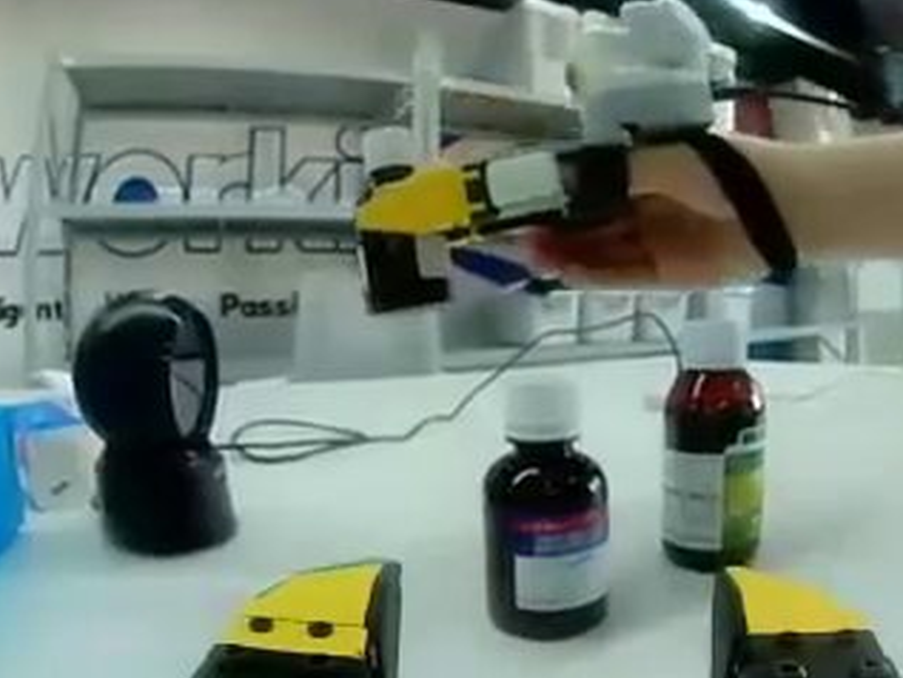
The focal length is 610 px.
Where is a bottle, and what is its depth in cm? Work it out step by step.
Location: (548, 491)
Edges: (485, 508), (605, 508)
Size in pixels = 605 - 485 = 120 px
Real size ≈ 4.2 cm
Depth = focal length × real size / size in pixels = 610 × 4.2 / 120 = 21.4 cm
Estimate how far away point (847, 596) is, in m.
0.207
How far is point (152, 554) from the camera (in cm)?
25.0
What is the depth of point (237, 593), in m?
0.223
